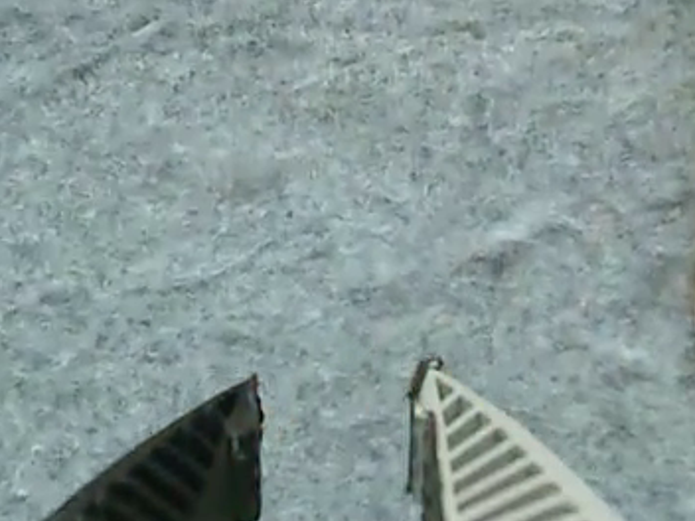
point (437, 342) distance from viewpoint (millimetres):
155
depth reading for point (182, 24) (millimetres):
164
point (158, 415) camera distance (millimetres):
158
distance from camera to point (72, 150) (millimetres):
163
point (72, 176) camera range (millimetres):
163
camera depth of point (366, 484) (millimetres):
154
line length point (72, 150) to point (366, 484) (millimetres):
81
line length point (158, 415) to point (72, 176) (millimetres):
47
